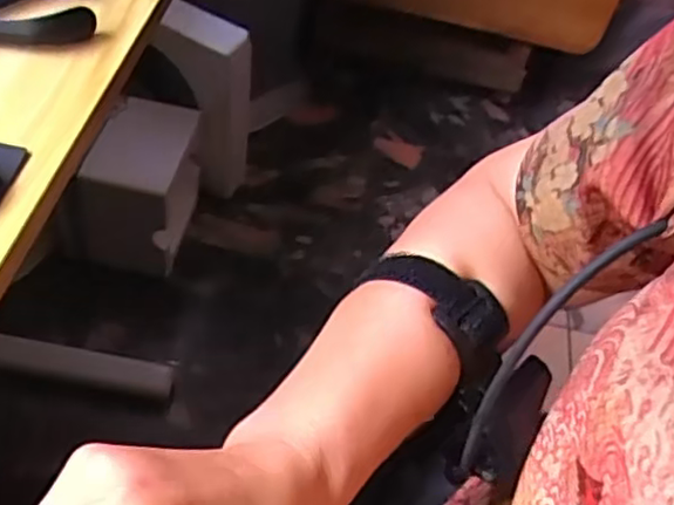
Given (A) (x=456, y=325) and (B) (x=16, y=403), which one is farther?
(B) (x=16, y=403)

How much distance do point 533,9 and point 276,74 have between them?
0.57 m

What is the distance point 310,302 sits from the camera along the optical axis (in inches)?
52.25

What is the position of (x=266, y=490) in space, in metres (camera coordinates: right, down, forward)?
(-0.025, 0.084, 0.259)

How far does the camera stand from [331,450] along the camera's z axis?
0.970 ft

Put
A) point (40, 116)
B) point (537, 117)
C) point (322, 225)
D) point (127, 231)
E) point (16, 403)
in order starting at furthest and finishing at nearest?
point (537, 117)
point (322, 225)
point (127, 231)
point (16, 403)
point (40, 116)

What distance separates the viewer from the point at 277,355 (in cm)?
125.2

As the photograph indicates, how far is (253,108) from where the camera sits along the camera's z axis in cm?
165.5

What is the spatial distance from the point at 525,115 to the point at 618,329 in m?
1.61

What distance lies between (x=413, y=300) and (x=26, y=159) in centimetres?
18.9

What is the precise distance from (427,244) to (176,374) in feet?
2.84

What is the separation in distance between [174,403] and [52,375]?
0.19m

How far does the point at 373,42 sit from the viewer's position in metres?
1.67

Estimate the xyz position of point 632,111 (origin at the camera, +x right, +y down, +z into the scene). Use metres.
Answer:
(0.113, -0.054, 0.303)

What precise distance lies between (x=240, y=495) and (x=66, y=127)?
0.20m

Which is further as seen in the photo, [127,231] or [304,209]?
[304,209]

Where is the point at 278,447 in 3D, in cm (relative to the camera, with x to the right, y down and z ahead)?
(-2.3, 7.6, 28.6)

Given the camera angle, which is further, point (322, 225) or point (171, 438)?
point (322, 225)

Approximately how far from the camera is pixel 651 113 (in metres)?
0.30

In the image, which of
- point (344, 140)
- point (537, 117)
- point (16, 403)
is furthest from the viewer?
point (537, 117)

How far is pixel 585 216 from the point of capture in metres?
0.33

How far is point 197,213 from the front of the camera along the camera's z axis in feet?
4.66

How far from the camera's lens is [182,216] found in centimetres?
148.4
